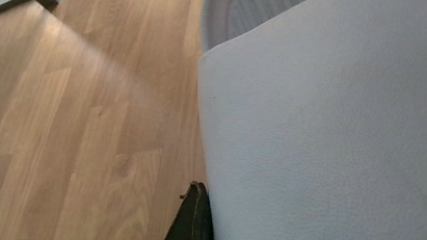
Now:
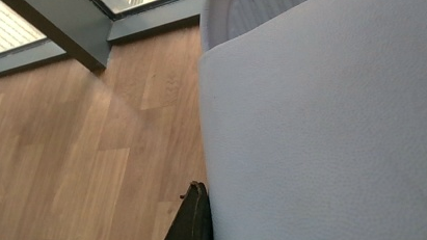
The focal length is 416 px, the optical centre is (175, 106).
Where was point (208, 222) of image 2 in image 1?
on the gripper
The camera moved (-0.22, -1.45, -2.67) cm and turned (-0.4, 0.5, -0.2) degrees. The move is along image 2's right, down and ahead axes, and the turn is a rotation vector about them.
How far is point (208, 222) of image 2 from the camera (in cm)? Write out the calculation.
Same point in image 1: it moves with the camera, so can't triangulate
Depth ~ 7.6 cm
